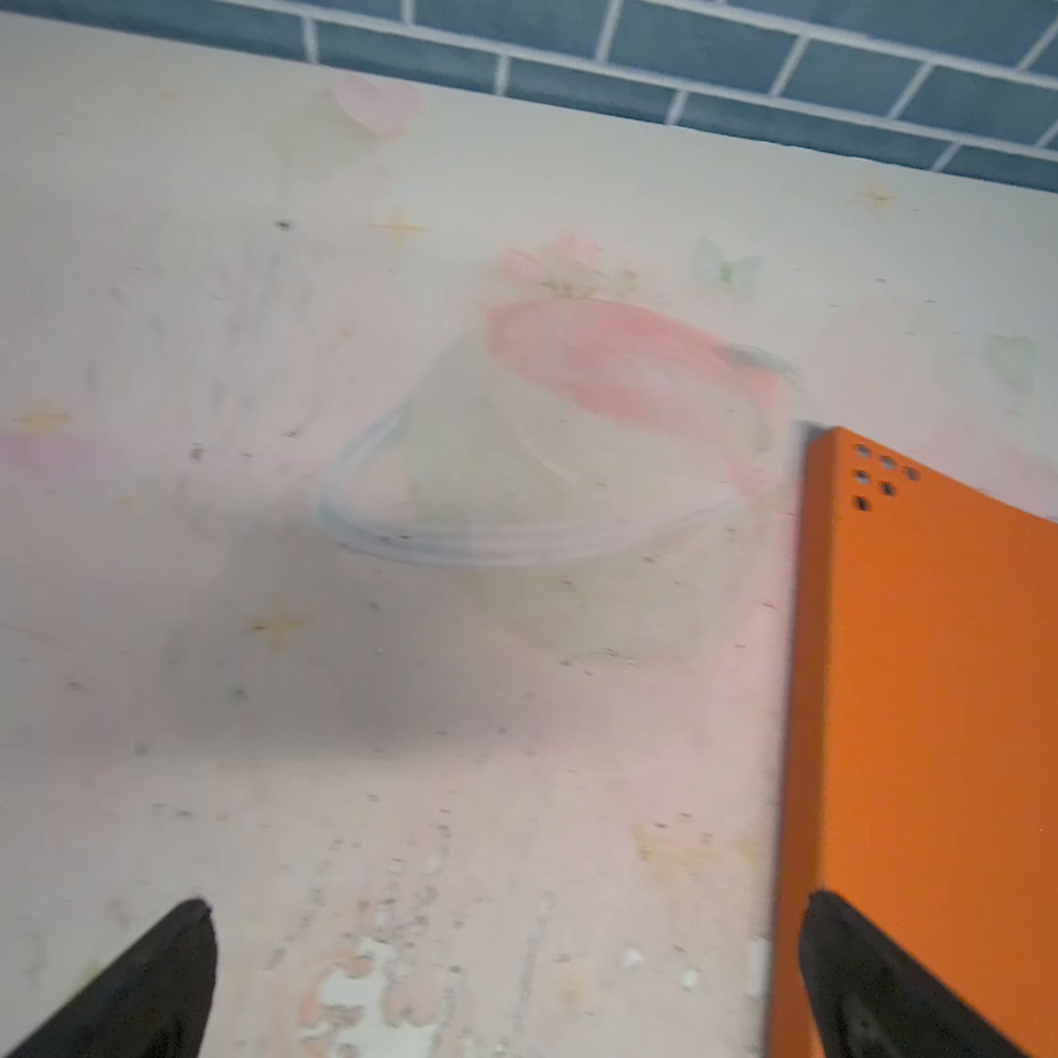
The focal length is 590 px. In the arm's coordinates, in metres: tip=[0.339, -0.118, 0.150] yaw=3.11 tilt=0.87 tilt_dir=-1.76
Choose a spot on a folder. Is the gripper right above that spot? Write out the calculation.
Folder: pixel (1008, 732)
Spot straight below the gripper: (429, 869)
Gap right in the image ≈ 0.253 m
Gap up in the image ≈ 0.049 m
Image right, in the arm's axes = (cos(yaw), sin(yaw)) = (cos(3.11), sin(3.11)) = (-1.000, 0.032)
Image up, in the arm's axes = (-sin(yaw), cos(yaw)) = (-0.032, -1.000)
Move = gap right × image right + gap up × image up = 0.253 × (-1.000, 0.032) + 0.049 × (-0.032, -1.000) = (-0.255, -0.041) m
Target = tip + move = (0.339, -0.118) + (-0.255, -0.041) = (0.084, -0.159) m
Distance to move = √((-0.255)² + (-0.041)²) = 0.258 m
Lined up (within 0.02 m)? 0.258 ≥ 0.02, so no
